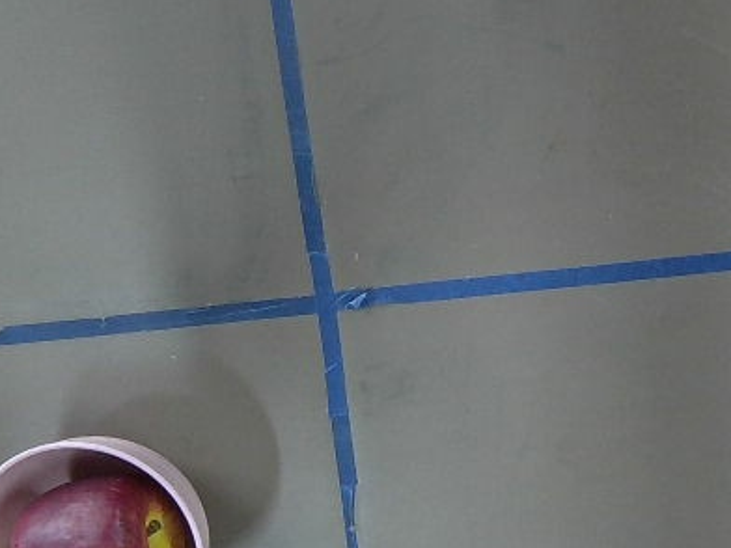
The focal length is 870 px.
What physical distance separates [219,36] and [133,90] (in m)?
0.051

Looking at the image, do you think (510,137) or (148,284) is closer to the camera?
(510,137)

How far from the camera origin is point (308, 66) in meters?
0.440

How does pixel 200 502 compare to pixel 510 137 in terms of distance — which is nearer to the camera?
pixel 510 137

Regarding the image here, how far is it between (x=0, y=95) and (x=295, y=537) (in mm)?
275

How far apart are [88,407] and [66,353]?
1.24 inches

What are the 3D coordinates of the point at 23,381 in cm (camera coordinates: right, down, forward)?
(-18.4, 5.9, 48.4)

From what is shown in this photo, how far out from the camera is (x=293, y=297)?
1.498 ft

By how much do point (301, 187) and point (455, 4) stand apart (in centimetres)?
11.7

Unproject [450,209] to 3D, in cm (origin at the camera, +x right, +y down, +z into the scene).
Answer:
(4.3, -3.2, 43.9)

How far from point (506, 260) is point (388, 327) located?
0.070 m

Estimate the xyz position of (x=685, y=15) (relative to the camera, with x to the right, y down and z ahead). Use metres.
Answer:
(0.153, -0.124, 0.412)

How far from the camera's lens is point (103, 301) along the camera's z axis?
47.1 cm

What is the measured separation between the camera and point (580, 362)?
44.0cm

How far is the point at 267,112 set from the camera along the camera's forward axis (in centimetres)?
44.6

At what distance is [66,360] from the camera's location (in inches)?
18.84

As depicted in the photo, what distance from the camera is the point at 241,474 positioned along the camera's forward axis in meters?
0.474

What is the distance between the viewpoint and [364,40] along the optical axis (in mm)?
435

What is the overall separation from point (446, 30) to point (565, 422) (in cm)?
20.7

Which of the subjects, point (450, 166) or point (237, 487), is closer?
point (450, 166)

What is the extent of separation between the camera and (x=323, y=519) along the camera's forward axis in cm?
47.1
